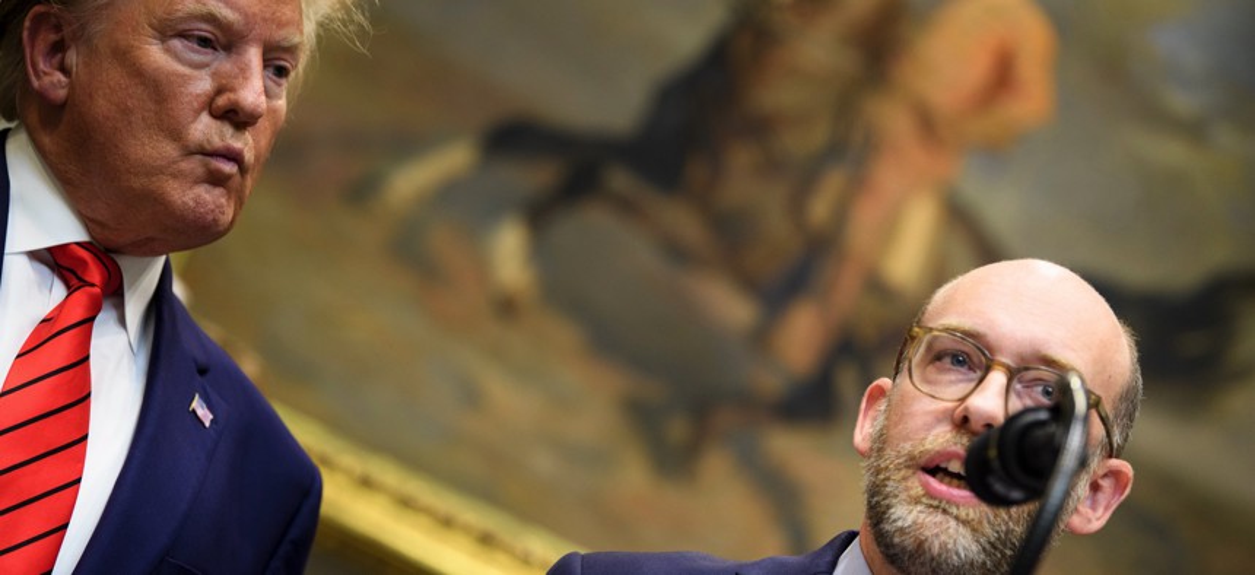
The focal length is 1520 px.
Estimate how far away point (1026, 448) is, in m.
2.139
